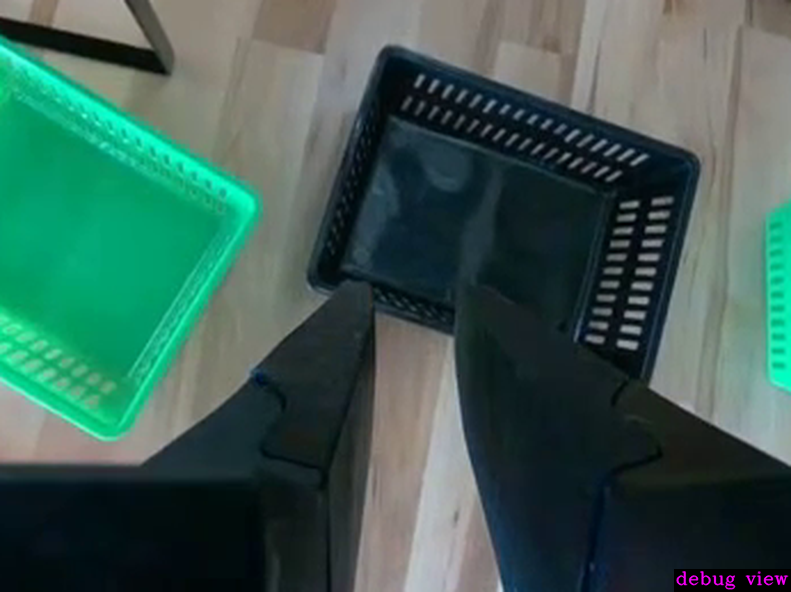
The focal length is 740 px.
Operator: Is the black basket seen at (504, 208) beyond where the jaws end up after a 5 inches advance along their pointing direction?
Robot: Yes.
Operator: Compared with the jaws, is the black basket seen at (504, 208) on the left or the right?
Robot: Right.
